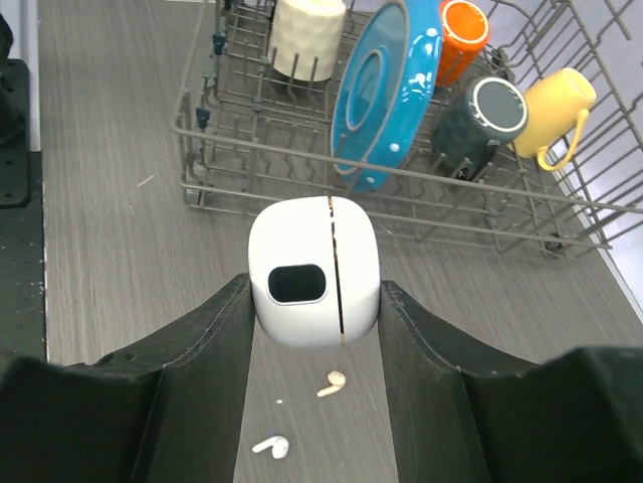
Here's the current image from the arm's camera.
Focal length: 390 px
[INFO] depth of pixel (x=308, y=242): 12.6 cm
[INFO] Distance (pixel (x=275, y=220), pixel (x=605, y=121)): 57.1 cm
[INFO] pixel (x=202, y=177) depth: 44.2 cm
